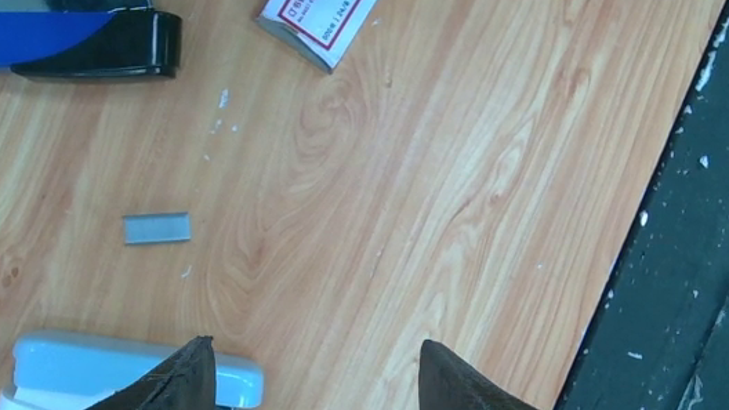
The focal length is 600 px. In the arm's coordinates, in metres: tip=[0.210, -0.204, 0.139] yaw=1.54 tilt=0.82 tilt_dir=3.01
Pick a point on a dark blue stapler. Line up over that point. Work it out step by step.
Dark blue stapler: at (72, 25)
Going straight down, the gripper lands at: (284, 298)
Gap right in the picture ≈ -0.085 m
Gap up in the picture ≈ 0.109 m
Picture right, in the arm's axes = (cos(yaw), sin(yaw)) = (cos(1.54), sin(1.54)) = (0.031, 1.000)
Picture up, in the arm's axes = (-sin(yaw), cos(yaw)) = (-1.000, 0.031)
Move = gap right × picture right + gap up × picture up = -0.085 × (0.031, 1.000) + 0.109 × (-1.000, 0.031) = (-0.112, -0.082) m
New position = tip + move = (0.210, -0.204) + (-0.112, -0.082) = (0.098, -0.286) m
Distance to move = √((-0.112)² + (-0.082)²) = 0.139 m
Lined up to begin with (within 0.02 m)? 0.139 ≥ 0.02, so no
